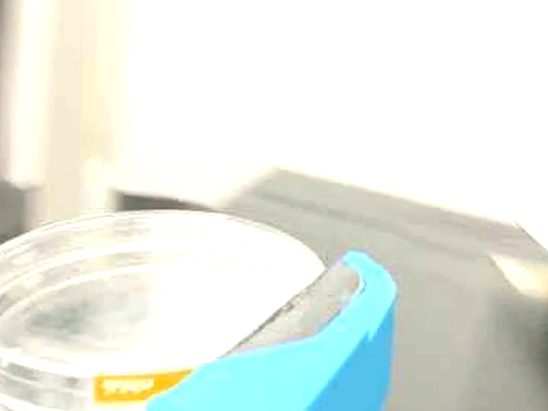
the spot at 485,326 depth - 0.455 metres.
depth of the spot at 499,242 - 0.688 metres.
